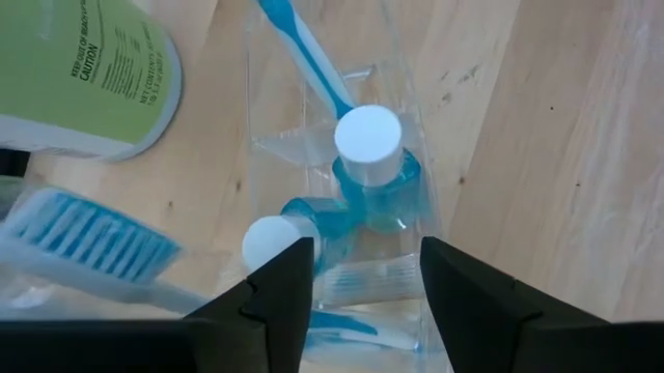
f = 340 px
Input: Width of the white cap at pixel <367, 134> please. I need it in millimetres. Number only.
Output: 22
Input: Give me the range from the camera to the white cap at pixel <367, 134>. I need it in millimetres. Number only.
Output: 112
